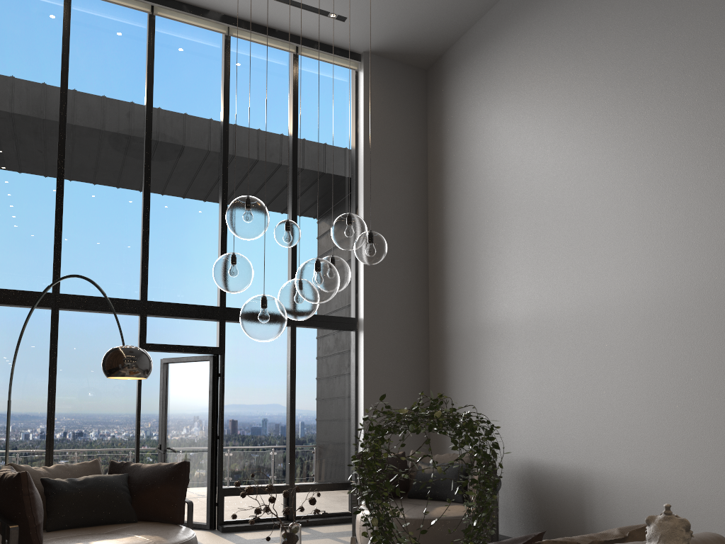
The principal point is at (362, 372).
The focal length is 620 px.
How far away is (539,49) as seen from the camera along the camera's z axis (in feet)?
20.9

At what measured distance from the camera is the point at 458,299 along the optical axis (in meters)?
7.53

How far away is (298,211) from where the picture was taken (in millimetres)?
7699

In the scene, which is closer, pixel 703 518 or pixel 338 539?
pixel 703 518

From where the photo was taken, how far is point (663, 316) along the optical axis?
16.3ft

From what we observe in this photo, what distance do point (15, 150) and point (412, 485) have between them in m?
5.38

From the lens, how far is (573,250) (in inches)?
230

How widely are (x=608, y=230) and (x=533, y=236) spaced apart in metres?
0.98

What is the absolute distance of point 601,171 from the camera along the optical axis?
558 cm

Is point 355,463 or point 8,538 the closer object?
point 355,463

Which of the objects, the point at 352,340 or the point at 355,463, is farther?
the point at 352,340

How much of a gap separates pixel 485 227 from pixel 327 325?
2.20m

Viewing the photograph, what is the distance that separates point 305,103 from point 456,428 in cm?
745

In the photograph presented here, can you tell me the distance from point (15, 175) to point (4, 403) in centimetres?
233

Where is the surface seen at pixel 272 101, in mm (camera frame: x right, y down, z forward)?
(-1114, -3347, 7648)

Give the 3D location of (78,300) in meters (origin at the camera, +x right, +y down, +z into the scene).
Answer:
(-2.94, -0.75, 6.42)

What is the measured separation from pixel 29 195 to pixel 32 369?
5.88 ft

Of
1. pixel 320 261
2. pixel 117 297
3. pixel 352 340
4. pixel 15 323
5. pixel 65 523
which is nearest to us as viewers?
pixel 320 261

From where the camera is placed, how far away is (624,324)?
209 inches

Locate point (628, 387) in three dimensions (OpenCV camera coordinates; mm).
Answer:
(2246, 120, 5236)

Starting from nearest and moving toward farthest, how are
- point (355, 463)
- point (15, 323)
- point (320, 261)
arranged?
1. point (355, 463)
2. point (320, 261)
3. point (15, 323)

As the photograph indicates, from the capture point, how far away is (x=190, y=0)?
7.00m

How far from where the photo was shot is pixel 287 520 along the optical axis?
7.20 m
